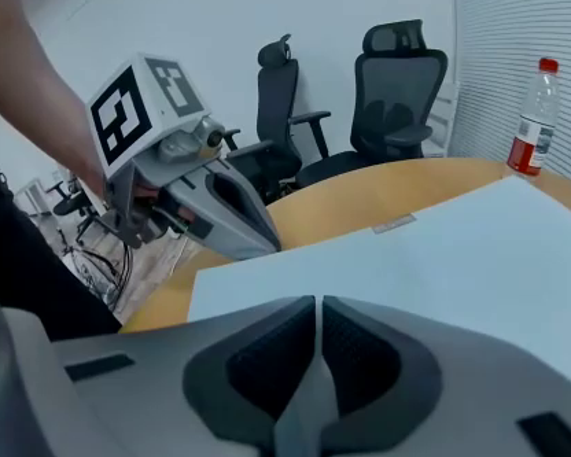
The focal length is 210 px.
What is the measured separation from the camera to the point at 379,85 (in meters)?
0.841

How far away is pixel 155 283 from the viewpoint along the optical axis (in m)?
1.330

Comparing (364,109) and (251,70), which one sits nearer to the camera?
(364,109)

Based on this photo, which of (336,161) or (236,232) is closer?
(236,232)

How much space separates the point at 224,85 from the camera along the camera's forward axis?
1303mm

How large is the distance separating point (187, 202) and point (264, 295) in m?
0.088

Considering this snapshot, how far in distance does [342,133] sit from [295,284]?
150.4 cm

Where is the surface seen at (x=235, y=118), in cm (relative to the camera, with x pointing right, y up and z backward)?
(-41.3, 83.3, -146.2)

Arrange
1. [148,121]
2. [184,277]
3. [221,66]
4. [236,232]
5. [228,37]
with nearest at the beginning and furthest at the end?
[148,121] → [236,232] → [184,277] → [228,37] → [221,66]

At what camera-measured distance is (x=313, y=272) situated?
0.480 ft

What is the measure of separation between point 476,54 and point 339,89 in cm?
88.6

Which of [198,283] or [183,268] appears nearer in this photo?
[198,283]

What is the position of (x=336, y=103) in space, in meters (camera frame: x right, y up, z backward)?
(0.343, 0.876, -1.249)

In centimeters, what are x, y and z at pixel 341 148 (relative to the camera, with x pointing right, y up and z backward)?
(42.0, 61.2, -146.6)

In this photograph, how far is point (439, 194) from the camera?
0.275 m

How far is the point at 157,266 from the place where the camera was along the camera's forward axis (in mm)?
1439

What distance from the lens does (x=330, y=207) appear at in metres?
0.305

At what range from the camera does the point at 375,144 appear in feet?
3.236

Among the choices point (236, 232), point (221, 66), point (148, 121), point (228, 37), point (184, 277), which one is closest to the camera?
point (148, 121)

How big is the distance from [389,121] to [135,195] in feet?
3.563

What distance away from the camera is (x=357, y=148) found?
113.1 cm

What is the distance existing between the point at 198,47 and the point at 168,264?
1.571 meters

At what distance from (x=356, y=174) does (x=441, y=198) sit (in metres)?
0.159
